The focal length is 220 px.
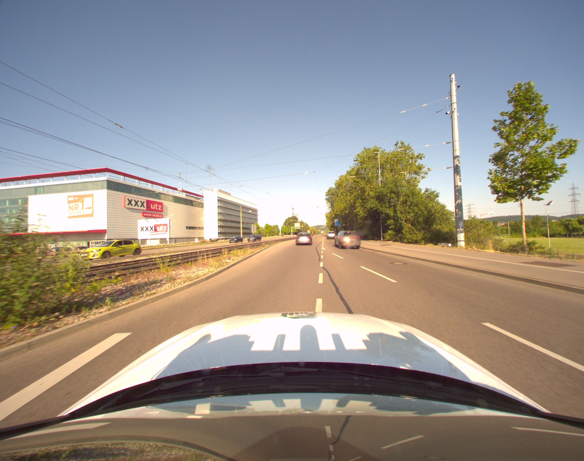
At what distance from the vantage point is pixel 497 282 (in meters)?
6.35

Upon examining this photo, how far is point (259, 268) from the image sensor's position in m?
9.14

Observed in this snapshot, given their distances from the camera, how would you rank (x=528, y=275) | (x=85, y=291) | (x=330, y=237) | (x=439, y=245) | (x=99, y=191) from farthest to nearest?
(x=99, y=191) → (x=330, y=237) → (x=439, y=245) → (x=528, y=275) → (x=85, y=291)

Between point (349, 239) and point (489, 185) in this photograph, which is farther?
point (349, 239)

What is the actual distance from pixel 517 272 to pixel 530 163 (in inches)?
258

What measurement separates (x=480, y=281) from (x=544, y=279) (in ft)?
5.03

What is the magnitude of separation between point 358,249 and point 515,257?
33.1 feet

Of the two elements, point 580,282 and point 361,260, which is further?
point 361,260

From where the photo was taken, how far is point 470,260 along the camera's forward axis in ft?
32.1

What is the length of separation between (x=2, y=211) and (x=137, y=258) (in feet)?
52.7

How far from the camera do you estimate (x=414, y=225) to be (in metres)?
22.1

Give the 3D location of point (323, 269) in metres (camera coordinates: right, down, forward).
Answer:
(1.10, 1.60, 8.82)

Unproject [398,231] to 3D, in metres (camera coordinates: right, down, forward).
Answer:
(12.53, 0.34, 26.72)

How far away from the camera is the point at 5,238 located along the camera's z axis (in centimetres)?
317

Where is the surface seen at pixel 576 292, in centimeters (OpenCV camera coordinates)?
(678, 150, 529)

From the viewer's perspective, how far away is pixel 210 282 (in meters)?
6.71

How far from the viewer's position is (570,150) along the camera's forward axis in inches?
419

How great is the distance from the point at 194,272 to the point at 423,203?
2543 cm

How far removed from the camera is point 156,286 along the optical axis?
5942 mm

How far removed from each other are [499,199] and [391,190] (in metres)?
12.7

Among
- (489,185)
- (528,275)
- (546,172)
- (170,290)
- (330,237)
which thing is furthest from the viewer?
(330,237)

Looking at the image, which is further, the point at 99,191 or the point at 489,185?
the point at 99,191

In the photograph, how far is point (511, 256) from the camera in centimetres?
1018
